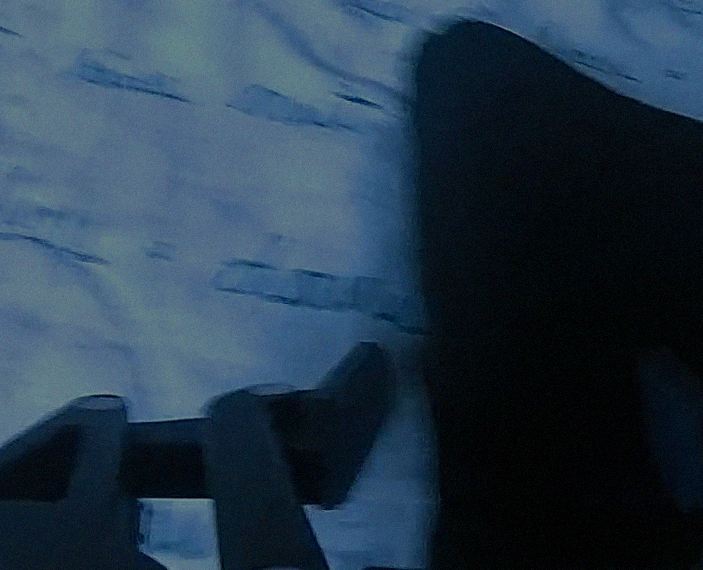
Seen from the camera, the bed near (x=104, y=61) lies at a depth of 0.249m.
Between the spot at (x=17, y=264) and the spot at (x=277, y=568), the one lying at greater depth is the spot at (x=17, y=264).
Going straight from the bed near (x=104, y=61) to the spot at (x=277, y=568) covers 0.217m.
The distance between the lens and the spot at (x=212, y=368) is 0.181m.
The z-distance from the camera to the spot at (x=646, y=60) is 0.275m.
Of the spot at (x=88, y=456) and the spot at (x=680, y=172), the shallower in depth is the spot at (x=88, y=456).
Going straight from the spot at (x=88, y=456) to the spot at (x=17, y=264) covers 0.121m.
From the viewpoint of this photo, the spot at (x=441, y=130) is 0.210m away.
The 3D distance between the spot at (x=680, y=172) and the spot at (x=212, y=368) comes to 0.130m.
